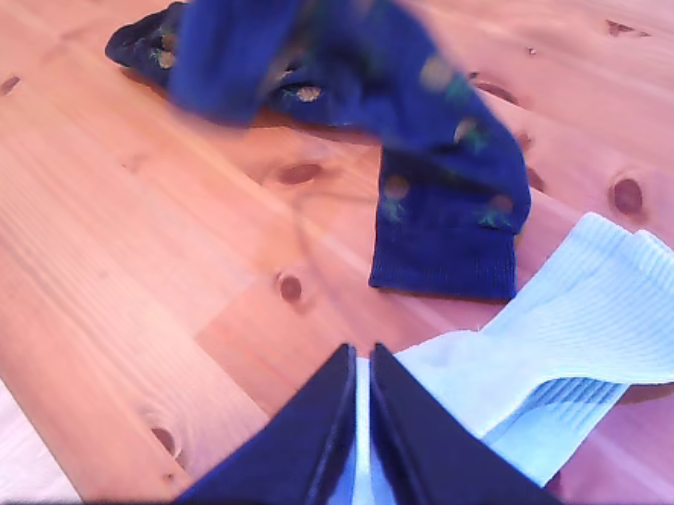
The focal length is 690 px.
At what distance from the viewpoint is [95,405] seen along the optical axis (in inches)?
14.36

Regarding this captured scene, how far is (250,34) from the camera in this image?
0.819 feet

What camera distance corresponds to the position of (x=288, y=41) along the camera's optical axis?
0.837 ft

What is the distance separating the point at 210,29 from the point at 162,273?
19.0 cm

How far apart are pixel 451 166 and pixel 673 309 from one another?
0.124 meters

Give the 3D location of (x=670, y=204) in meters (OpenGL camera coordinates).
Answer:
(0.171, 0.025, -0.351)

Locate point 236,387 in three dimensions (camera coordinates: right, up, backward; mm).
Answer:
(-50, -68, -351)

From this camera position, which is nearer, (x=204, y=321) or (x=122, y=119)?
(x=204, y=321)

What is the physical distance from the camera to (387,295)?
35.9cm

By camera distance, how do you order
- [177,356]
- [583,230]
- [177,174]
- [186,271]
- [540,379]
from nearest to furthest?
1. [540,379]
2. [583,230]
3. [177,356]
4. [186,271]
5. [177,174]

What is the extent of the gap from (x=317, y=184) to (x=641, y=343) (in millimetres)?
205

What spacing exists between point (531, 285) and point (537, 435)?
0.249 ft

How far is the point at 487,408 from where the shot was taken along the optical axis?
257 mm

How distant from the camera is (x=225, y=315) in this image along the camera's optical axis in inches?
14.84

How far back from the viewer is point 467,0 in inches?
19.04

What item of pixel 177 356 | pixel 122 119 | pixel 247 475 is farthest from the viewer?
pixel 122 119

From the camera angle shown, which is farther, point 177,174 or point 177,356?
point 177,174

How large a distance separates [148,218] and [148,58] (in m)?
0.129

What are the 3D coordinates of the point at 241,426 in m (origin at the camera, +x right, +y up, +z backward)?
(-0.046, -0.084, -0.338)

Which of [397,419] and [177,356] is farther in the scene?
[177,356]

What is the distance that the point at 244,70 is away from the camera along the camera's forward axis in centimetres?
25.2

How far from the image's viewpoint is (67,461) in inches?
13.77

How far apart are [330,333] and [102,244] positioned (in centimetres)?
16.7
